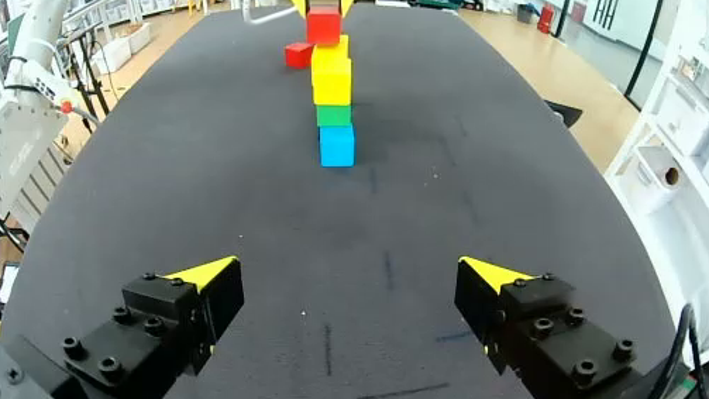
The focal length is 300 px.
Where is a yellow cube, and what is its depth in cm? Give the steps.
Pixel: (333, 72)
Edge pixels: (332, 59), (332, 105)
Span in pixels = 105 - 59 = 46 px
Actual span ≈ 3.8 cm
Distance = focal length × actual span / span in pixels = 300 × 3.8 / 46 = 24.8 cm
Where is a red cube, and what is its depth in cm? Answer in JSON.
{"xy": [324, 19], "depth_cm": 24.5}
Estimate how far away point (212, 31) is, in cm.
55.5
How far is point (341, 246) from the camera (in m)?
0.214
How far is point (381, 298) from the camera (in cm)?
18.5
